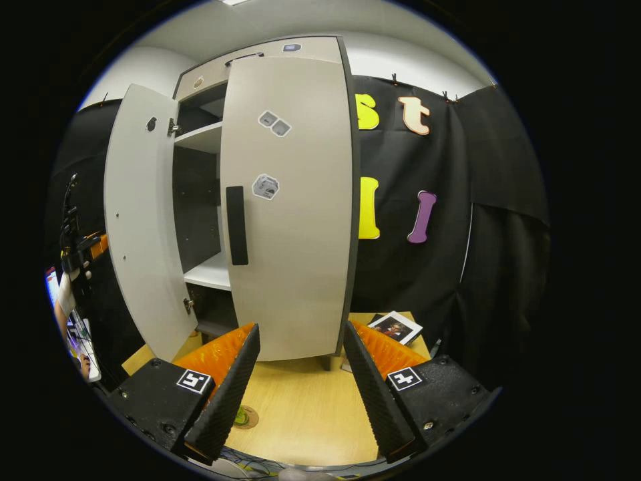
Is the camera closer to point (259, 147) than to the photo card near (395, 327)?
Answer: yes
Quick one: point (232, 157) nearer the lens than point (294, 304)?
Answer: yes
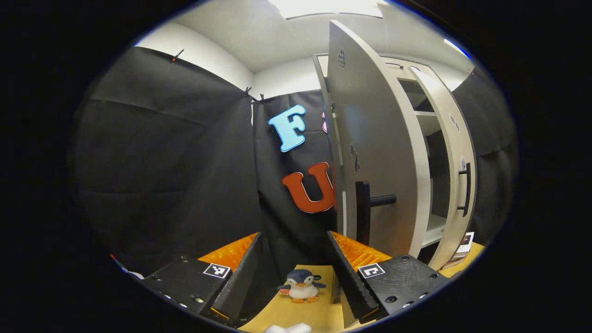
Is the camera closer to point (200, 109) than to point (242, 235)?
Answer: yes
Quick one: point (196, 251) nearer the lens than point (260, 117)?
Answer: yes
